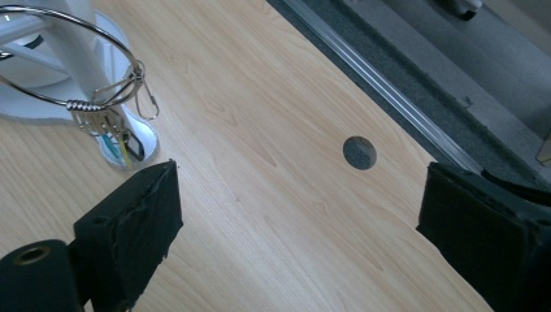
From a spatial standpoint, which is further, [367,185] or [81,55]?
[367,185]

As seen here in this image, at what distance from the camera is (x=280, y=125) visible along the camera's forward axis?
1.211ft

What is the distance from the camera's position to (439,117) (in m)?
1.226

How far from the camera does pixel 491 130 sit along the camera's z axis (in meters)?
1.268

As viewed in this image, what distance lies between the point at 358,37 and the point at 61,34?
1.337 m

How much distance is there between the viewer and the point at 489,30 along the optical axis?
5.062ft

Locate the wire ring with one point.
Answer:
(86, 105)

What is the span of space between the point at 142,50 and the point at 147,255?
1.199ft

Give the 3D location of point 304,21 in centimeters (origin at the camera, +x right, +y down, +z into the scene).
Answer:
(13.6, -60.4, 125.5)

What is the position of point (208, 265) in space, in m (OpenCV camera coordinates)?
(-0.068, 0.113, 0.290)

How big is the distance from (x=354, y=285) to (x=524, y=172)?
1351 millimetres

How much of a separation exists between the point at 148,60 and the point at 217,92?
0.098 m

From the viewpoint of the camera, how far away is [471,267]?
74 millimetres

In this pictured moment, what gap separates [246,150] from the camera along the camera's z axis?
0.346 m

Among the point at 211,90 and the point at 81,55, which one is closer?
the point at 81,55

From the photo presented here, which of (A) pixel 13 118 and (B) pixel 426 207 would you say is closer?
(B) pixel 426 207

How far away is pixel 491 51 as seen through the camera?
148.2cm

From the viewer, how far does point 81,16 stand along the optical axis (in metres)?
0.274
